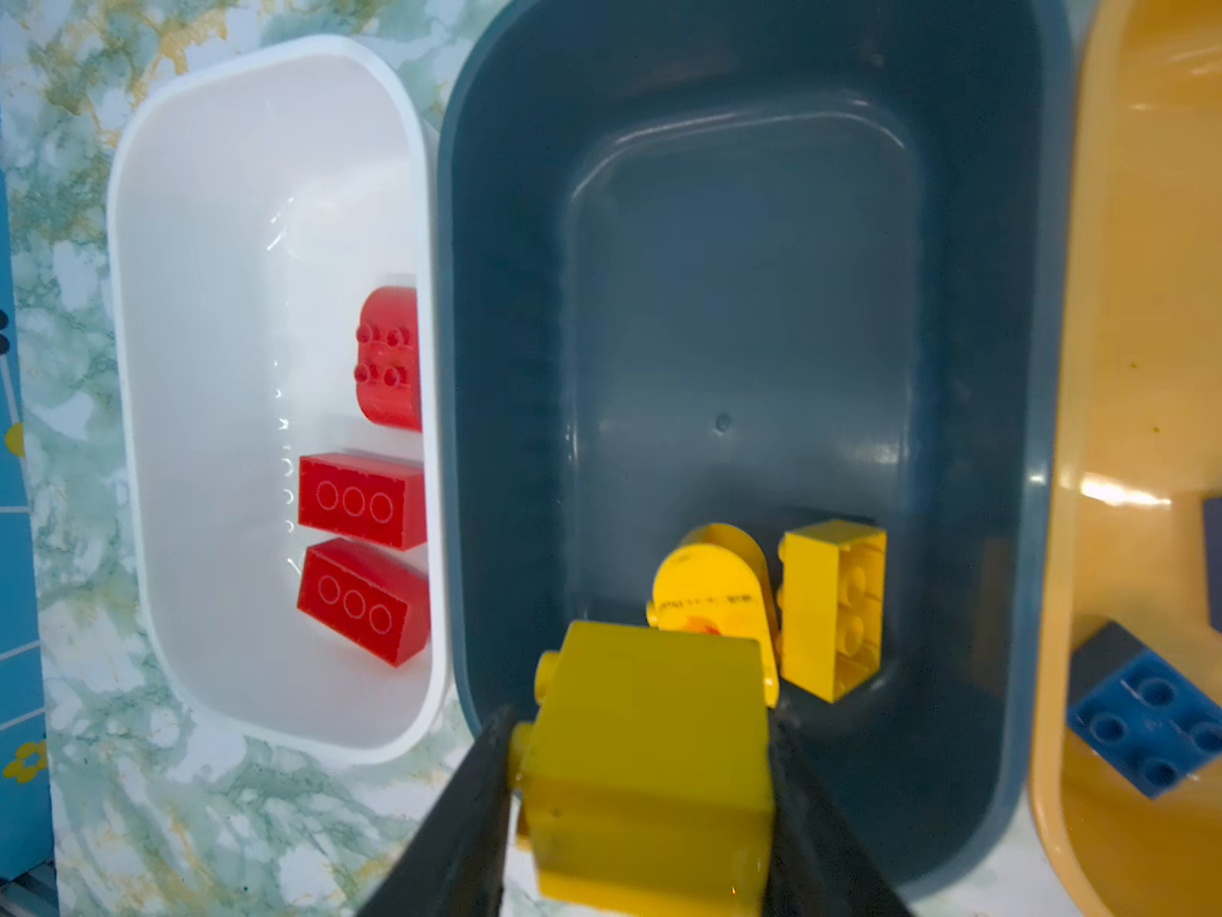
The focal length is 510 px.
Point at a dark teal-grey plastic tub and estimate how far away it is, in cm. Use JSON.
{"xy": [753, 196], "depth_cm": 19.1}
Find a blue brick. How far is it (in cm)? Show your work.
Position in the image: (1155, 727)
Edge pixels: (1105, 759), (1179, 673)
Apparent span = √((1179 − 1105)² + (759 − 673)²) = 113 px
Actual span ≈ 3.2 cm
Distance from the camera = focal length × actual span / apparent span = 510 × 3.2 / 113 = 14.4 cm
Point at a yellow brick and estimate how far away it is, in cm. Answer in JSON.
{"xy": [835, 552], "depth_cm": 16.0}
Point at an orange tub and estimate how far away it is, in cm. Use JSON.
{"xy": [1191, 278], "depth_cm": 15.4}
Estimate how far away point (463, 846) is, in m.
0.063
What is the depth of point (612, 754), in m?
0.082
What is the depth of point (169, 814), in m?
0.346
